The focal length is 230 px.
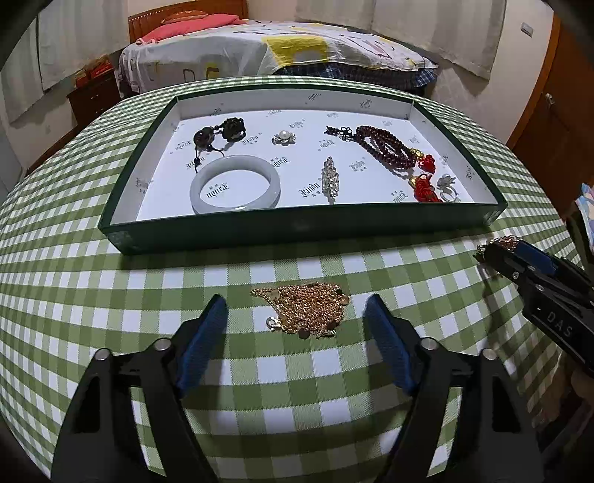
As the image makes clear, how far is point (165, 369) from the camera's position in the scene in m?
0.060

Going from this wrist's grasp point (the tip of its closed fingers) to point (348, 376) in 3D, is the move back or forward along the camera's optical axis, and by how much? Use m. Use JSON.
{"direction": "back", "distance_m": 0.028}

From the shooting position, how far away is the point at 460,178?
8.06 inches

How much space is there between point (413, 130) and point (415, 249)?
0.205m

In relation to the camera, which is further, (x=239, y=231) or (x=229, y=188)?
(x=229, y=188)

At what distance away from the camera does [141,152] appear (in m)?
0.155

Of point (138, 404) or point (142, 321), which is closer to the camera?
point (138, 404)

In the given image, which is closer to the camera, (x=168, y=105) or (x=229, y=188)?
(x=229, y=188)

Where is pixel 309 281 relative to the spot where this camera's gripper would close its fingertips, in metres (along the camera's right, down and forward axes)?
(0.008, -0.010, 0.002)

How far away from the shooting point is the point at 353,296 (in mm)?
129

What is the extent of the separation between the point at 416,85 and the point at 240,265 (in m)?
1.506

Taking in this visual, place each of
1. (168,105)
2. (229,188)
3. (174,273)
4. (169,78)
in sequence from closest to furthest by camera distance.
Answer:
(174,273), (229,188), (168,105), (169,78)

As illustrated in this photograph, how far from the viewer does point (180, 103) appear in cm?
22.2

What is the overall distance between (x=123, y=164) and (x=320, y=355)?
26.2 centimetres

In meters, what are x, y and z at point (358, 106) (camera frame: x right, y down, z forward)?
(0.084, -0.179, 0.264)

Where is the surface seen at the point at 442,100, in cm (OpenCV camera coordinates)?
(105.5, -100.8, 117.2)

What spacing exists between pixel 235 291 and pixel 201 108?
0.238 meters

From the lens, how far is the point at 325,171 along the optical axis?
6.91 inches

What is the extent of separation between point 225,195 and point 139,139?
180 millimetres

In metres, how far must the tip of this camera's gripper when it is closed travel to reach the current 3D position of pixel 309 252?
0.031

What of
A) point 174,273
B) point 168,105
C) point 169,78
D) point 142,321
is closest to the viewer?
point 142,321

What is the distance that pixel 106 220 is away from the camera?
0.109 meters

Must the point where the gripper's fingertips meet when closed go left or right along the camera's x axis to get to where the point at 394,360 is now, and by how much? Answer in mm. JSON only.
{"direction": "right", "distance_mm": 39}

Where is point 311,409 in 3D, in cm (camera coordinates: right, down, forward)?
(0.7, 8.5, 9.1)

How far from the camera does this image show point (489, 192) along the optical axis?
165mm

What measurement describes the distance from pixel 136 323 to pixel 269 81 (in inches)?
18.31

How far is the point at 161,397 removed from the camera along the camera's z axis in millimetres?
47
